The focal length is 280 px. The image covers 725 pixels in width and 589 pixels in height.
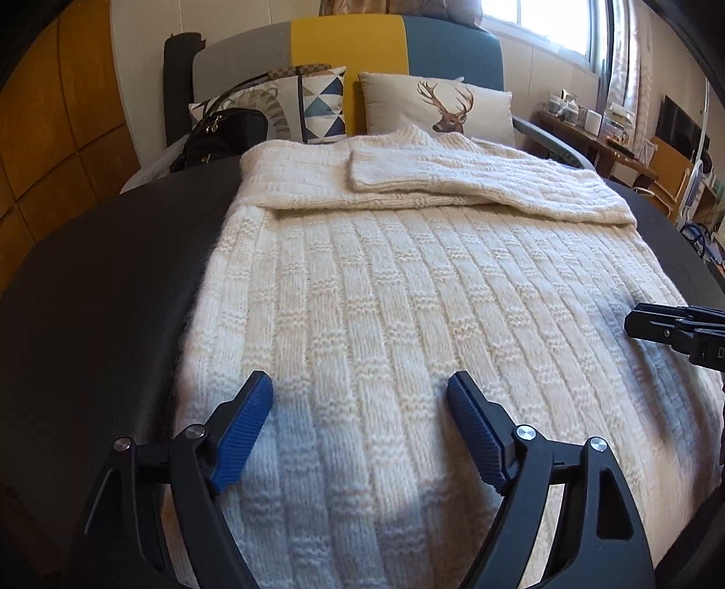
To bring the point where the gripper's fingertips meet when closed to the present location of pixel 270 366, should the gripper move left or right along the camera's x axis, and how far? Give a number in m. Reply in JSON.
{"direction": "left", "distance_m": 0.044}

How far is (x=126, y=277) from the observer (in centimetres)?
19.8

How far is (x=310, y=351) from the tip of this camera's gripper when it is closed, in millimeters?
28

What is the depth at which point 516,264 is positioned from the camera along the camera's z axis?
178 millimetres

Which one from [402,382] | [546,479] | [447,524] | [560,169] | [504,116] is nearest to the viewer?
[546,479]

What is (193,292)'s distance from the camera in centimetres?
17.9

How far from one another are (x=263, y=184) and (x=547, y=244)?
0.817ft

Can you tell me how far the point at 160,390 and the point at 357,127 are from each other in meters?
0.85

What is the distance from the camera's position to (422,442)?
0.349ft

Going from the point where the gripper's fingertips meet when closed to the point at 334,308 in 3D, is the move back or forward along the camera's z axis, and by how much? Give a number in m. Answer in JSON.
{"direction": "forward", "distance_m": 0.028}

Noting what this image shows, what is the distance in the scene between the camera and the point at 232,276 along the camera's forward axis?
6.42 inches

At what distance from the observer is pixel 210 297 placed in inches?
5.59

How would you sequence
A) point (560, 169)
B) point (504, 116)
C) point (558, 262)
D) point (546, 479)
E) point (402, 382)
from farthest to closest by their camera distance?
1. point (504, 116)
2. point (560, 169)
3. point (558, 262)
4. point (402, 382)
5. point (546, 479)

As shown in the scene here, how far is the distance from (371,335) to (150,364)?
5.55 inches

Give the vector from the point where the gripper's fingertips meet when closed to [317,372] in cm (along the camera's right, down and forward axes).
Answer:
(-1.9, 0.0, 0.2)

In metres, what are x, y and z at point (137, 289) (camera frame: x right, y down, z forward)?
(-0.189, -0.011, 0.185)

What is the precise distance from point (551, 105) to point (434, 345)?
4.745 ft

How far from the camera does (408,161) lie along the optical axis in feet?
0.79

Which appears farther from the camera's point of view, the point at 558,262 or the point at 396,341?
the point at 558,262

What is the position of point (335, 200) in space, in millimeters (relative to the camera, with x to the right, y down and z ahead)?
(-17, -84, 218)

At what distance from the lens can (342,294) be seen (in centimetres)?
16.6

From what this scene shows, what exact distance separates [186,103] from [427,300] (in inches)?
41.96

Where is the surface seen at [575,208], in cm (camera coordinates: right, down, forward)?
(23.7, -10.2, 22.0)

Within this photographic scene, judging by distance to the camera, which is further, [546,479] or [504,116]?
[504,116]

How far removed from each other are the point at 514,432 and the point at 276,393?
0.341 ft

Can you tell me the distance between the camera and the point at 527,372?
12.2 cm

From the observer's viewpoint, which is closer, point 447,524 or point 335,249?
point 447,524
